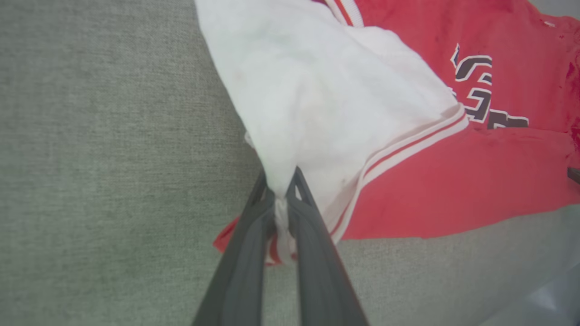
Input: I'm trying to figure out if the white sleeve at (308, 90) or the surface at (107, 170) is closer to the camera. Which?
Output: I'd say the surface at (107, 170).
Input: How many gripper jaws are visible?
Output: Two gripper jaws are visible.
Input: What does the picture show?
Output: A dark gripper holds part of a red and white garment with striped trim above a grey fabric surface.
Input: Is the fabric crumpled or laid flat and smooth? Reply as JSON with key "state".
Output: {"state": "crumpled"}
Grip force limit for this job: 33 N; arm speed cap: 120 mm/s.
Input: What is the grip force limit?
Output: 33 N
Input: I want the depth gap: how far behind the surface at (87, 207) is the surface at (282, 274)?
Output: Looks like 3 cm.
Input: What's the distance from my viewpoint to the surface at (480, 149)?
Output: Its depth is about 19 cm.
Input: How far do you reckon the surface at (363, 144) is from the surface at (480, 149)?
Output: Somewhere around 13 cm.
